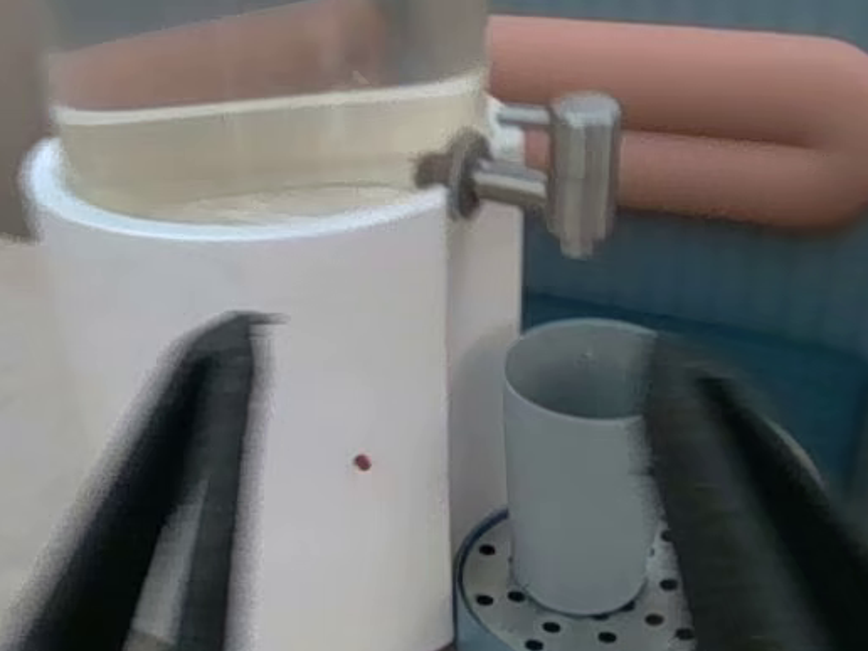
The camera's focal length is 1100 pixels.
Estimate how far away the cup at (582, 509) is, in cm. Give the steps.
Actual size ≈ 13.2 cm
Edge pixels: (577, 320), (585, 614)
Size in pixels = √((585 − 577)² + (614 − 320)²) = 294 px
Distance from the camera = focal length × actual size / size in pixels = 1100 × 13.2 / 294 = 49.4 cm
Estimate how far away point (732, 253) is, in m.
1.37
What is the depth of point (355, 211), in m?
0.42
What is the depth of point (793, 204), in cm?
126.7
